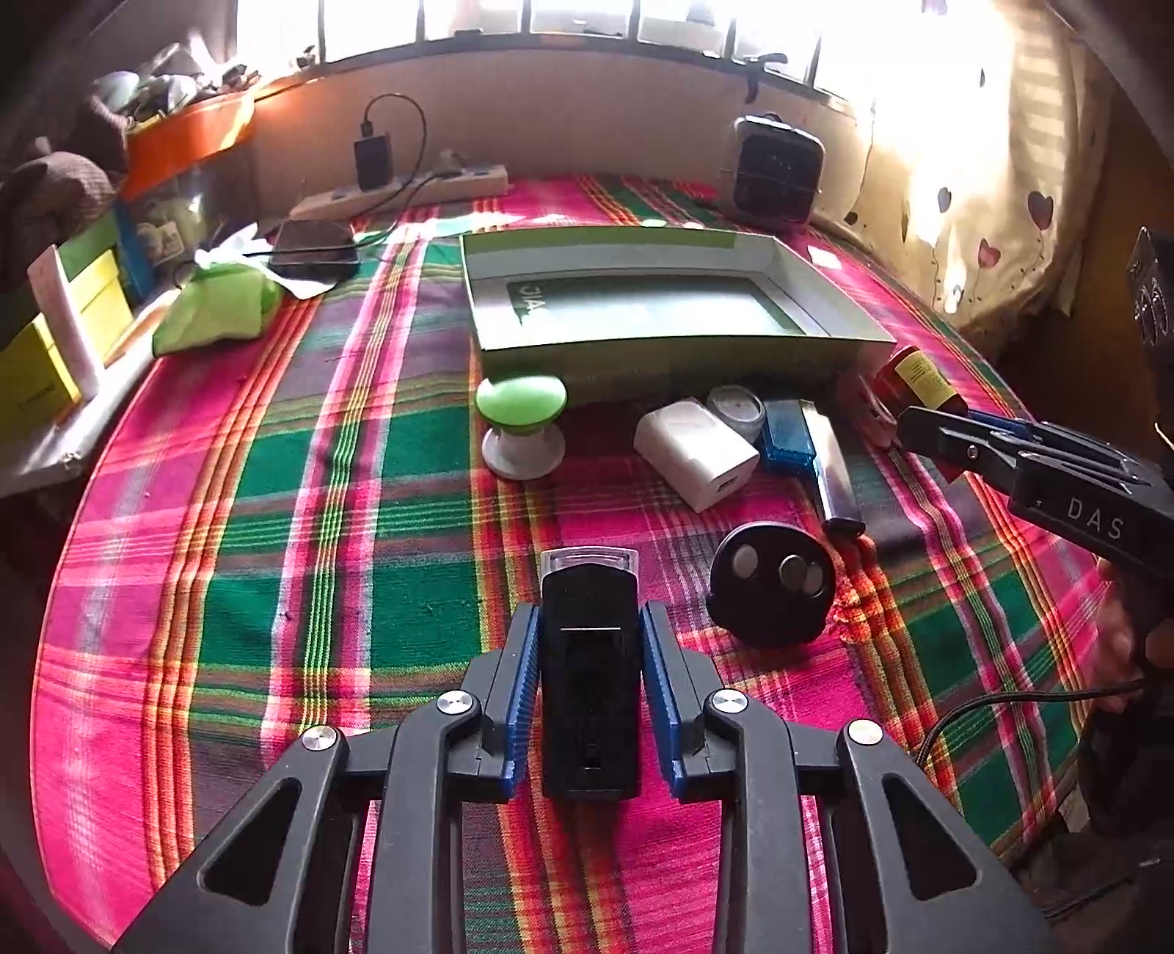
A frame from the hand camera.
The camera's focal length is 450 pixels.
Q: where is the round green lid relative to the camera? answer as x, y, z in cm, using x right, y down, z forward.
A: (-2.5, -3.4, 15.8)
